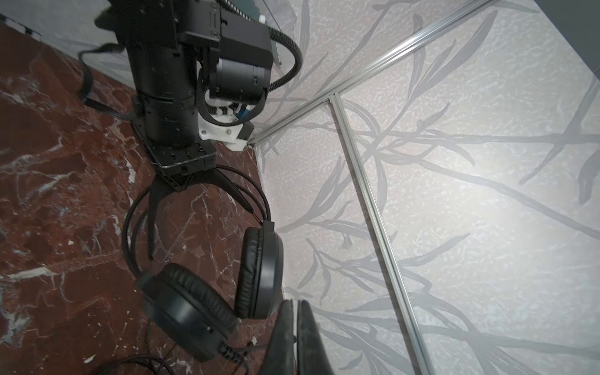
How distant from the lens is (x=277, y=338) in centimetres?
7.0

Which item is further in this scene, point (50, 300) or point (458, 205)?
point (458, 205)

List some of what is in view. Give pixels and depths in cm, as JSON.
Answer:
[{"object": "headphones", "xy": [259, 272], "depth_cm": 21.9}, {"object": "bench", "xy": [48, 194], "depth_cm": 33.4}]

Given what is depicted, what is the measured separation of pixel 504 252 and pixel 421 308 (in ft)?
0.802

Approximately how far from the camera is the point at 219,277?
554mm

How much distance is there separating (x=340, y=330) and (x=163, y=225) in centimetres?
60.5

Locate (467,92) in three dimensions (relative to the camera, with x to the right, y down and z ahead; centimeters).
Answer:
(50.7, -26.0, 60.7)

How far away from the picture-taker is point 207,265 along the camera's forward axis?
21.03 inches

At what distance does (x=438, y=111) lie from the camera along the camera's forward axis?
0.637m

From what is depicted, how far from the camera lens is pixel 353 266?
69.3 cm

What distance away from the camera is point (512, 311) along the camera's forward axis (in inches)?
19.81

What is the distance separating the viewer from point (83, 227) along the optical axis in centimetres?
35.7

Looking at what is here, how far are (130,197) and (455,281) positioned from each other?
0.807 m

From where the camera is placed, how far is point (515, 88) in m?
0.557

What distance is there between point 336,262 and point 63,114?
0.754 m

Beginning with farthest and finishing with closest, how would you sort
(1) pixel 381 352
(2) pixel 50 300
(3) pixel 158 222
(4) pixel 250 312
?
(1) pixel 381 352 → (3) pixel 158 222 → (2) pixel 50 300 → (4) pixel 250 312

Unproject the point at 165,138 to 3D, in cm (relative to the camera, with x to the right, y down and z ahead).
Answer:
(-13.9, -5.2, 23.2)

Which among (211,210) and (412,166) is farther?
(412,166)
